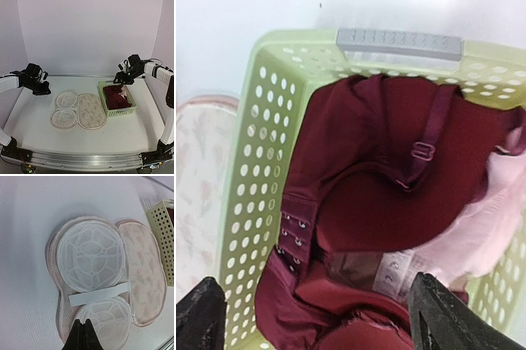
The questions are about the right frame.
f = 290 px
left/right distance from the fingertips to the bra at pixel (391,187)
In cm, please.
right 4.8 cm
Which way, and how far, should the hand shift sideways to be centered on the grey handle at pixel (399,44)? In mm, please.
right 49 mm
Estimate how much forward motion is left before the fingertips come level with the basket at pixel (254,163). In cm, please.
13.0 cm
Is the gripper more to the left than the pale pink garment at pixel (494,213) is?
yes
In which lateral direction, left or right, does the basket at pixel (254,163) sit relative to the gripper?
left
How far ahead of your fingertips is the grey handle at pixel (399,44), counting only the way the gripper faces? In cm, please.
11.4 cm
